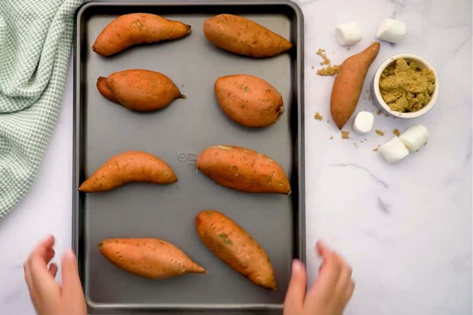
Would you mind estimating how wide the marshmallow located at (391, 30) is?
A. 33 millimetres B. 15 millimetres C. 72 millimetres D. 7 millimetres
A. 33 millimetres

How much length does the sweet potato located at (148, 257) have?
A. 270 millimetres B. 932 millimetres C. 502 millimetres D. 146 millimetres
D. 146 millimetres

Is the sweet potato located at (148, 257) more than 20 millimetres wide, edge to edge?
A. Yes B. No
A. Yes

